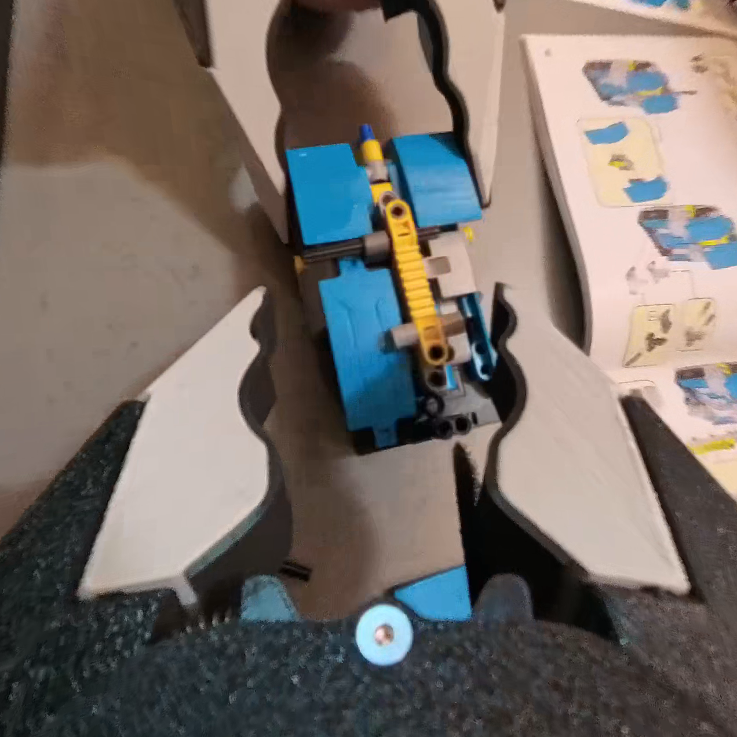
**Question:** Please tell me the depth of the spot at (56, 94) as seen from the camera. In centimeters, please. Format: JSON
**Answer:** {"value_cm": 20.8}

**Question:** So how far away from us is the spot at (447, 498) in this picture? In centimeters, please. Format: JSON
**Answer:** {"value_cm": 20.6}

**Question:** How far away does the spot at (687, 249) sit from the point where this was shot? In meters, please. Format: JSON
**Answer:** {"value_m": 0.208}

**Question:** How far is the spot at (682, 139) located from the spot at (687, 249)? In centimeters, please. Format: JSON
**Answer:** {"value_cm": 6.6}

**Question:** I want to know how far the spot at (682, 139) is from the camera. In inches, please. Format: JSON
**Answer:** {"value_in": 8.9}

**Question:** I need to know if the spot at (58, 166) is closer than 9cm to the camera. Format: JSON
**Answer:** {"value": false}

